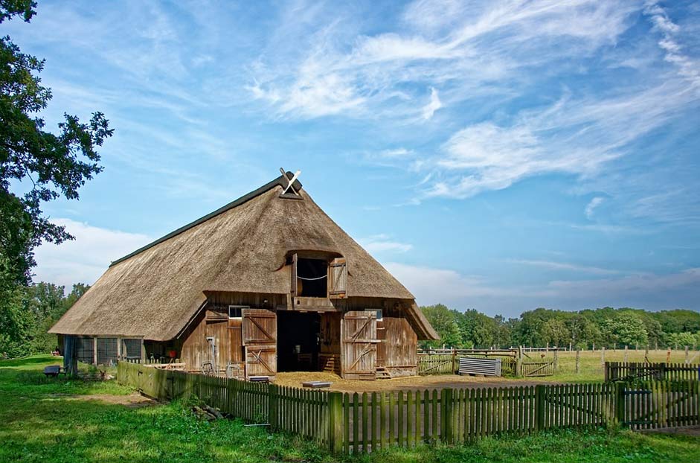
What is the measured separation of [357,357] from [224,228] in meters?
10.3

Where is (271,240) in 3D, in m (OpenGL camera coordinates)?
(-3.60, -0.39, -29.03)

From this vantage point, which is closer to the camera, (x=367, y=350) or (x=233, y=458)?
(x=233, y=458)

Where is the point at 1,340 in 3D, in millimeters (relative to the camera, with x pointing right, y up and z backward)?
(-26841, -8384, -48500)

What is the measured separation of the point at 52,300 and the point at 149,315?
135 ft

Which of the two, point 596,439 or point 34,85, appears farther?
point 34,85

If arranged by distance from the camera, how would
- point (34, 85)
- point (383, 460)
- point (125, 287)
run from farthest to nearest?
point (125, 287), point (34, 85), point (383, 460)

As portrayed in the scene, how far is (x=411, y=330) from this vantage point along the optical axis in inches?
1241

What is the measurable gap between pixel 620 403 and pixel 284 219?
18.9 metres

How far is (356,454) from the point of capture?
11.6 meters

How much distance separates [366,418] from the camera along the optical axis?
11953mm

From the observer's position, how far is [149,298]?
31.2m

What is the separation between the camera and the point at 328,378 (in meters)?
28.5

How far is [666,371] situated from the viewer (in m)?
21.2

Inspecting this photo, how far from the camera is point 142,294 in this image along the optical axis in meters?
33.1

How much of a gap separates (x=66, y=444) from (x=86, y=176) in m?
10.9

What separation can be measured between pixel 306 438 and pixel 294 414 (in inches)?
25.1

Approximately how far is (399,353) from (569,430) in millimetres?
16969

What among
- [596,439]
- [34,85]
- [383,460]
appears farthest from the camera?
[34,85]

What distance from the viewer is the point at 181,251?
118 ft

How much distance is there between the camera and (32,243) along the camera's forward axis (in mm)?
30672

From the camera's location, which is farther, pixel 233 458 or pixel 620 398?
pixel 620 398

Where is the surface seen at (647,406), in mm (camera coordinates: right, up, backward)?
(7357, -4313, -15586)
